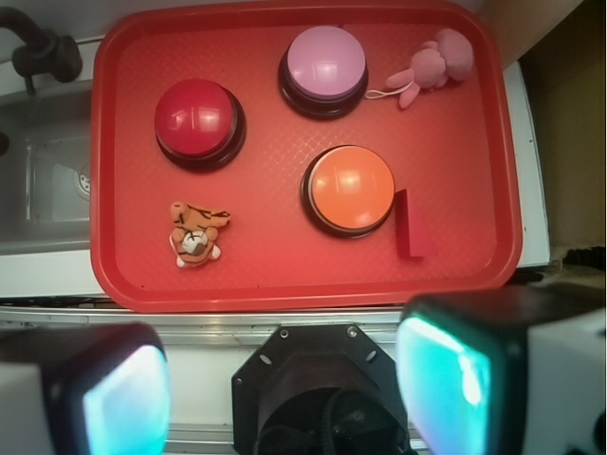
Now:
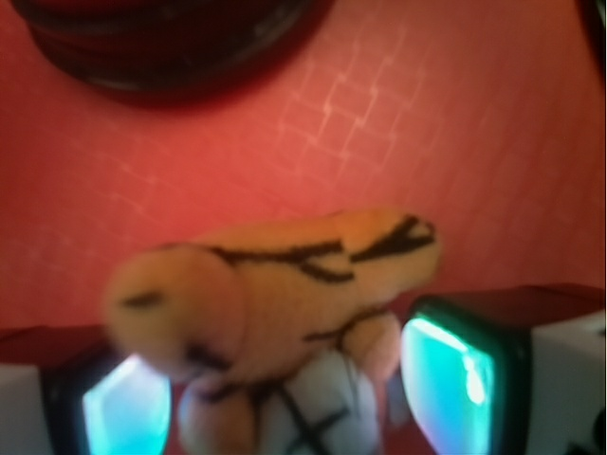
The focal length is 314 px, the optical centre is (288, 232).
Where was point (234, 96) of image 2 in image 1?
[203, 174]
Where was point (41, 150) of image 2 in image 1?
[149, 168]
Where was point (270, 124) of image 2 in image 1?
[209, 183]
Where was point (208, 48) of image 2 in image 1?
[199, 164]
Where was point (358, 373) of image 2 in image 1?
[204, 234]
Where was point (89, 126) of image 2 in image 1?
[165, 167]
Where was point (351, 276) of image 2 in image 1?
[210, 218]
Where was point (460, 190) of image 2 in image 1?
[246, 212]
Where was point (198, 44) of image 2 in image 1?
[197, 163]
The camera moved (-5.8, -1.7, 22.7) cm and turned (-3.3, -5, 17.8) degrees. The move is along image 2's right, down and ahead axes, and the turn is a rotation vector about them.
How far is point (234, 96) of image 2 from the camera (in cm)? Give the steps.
Match in image 1: (203, 174)
Lens distortion: small
With the camera's turn undone = (203, 174) rotated by (3.3, 5, -17.8) degrees = (215, 181)
Shift in y = 181 − 96 = 85 px
Pixels from centre = 181 − 232 = -51 px
Depth = (focal length × move down − pixels from centre × move ahead) ÷ shift = (314 × (-1.7) − (-51) × 22.7) ÷ 85 = (-533.8 − (-1157.7)) ÷ 85 = 623.9 ÷ 85 = 7.3 cm
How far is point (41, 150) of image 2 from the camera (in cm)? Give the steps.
Match in image 1: (149, 168)
Lens distortion: too large to triangulate
Depth by eye ≈ 7.7 cm
